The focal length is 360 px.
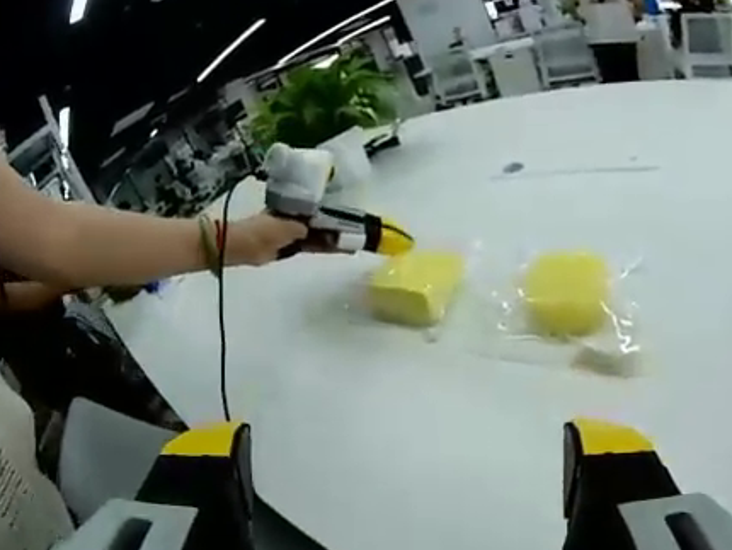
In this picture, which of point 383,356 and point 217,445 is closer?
point 217,445

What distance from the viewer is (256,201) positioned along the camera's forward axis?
48.17 inches

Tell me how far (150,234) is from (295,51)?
5819 millimetres

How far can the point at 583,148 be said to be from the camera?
0.521 m

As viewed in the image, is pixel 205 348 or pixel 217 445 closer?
pixel 217 445

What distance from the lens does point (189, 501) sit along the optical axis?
0.218 ft

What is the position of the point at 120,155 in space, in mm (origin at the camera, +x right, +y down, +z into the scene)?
(-4039, -1870, 4578)

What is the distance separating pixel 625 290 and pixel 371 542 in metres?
0.307

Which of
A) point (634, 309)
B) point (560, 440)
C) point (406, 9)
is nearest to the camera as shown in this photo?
point (560, 440)

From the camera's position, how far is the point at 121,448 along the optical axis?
0.267 m

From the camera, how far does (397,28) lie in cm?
457.0

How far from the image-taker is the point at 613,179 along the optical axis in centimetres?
41.0

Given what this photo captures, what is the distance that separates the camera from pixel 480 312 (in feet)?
1.133

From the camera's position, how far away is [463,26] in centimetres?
404.6

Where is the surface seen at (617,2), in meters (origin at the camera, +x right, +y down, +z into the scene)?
(1.704, -1.959, 1.502)

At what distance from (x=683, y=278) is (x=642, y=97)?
2.229ft

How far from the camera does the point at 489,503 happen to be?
19.7 centimetres

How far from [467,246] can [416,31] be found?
5208 millimetres

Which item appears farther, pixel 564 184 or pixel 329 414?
pixel 564 184

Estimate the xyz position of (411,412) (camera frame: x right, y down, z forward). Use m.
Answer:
(0.037, 0.119, 0.290)

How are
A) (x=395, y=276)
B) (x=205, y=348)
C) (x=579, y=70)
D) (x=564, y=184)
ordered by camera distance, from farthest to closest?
(x=579, y=70) → (x=205, y=348) → (x=564, y=184) → (x=395, y=276)

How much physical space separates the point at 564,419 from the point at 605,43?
113.25 inches

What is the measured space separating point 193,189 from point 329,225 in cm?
599.7
